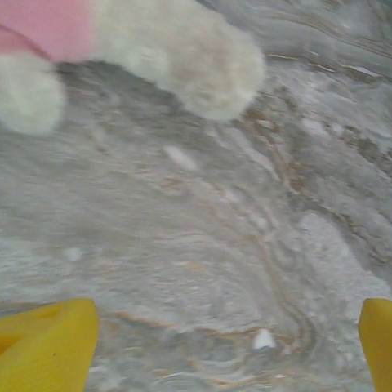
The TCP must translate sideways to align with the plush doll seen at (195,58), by 2 centimeters left.
